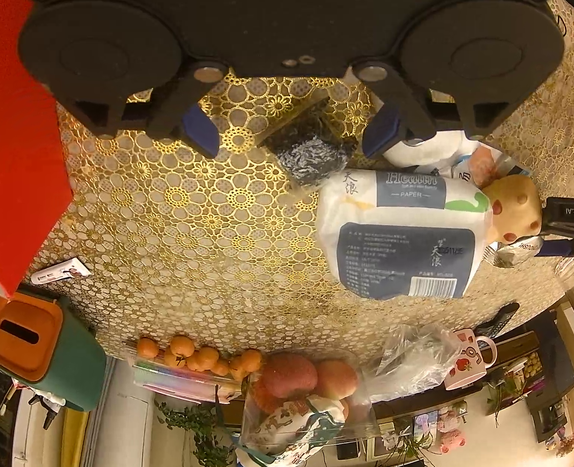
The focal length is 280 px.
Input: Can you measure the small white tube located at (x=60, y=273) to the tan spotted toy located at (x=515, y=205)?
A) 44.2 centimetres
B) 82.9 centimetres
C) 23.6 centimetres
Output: A
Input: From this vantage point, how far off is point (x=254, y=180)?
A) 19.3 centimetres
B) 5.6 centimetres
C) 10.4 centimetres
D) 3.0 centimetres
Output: A
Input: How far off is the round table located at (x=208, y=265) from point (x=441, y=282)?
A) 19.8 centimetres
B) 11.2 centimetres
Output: A
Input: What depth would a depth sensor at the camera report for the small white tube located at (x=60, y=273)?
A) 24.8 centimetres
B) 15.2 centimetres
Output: A
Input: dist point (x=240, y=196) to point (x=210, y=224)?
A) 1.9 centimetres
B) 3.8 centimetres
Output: B
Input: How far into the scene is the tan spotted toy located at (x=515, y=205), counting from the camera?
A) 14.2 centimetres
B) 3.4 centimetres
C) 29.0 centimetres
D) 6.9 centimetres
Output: A
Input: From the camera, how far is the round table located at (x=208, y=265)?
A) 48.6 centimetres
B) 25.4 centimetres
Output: B
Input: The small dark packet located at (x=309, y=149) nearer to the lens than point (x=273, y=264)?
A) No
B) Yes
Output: B
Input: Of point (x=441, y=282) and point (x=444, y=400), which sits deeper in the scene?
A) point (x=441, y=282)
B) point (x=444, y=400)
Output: B
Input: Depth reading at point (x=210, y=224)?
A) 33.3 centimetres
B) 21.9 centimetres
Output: B
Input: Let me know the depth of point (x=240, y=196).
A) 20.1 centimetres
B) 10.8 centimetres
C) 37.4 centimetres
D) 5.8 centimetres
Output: A
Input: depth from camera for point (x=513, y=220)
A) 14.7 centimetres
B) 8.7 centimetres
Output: A
